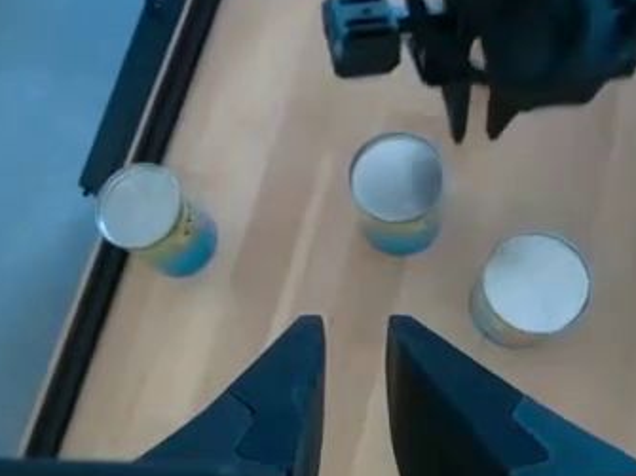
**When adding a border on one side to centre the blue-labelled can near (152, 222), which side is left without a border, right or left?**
right

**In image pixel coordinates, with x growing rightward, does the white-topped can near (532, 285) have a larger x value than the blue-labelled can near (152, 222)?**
yes

